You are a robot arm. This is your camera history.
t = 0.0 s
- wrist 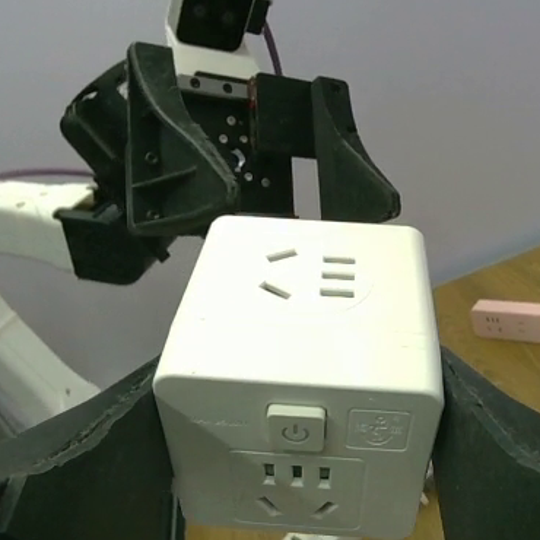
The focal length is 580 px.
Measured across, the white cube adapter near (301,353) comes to 5.6 centimeters.
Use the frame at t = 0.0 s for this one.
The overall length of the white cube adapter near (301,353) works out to 7.8 centimeters.
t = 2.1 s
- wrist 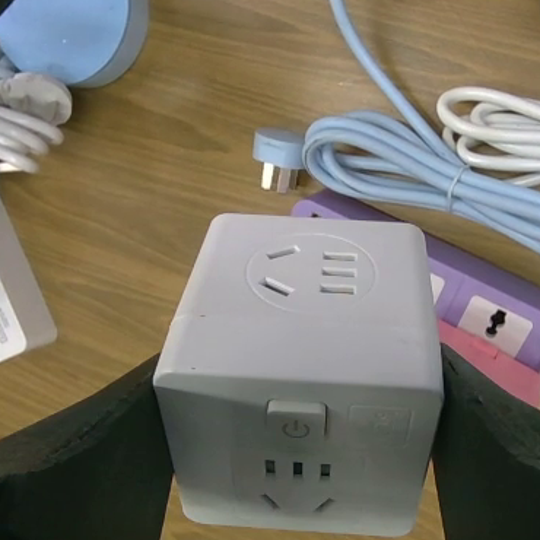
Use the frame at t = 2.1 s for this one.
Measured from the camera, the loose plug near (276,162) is 32.9 centimeters away.
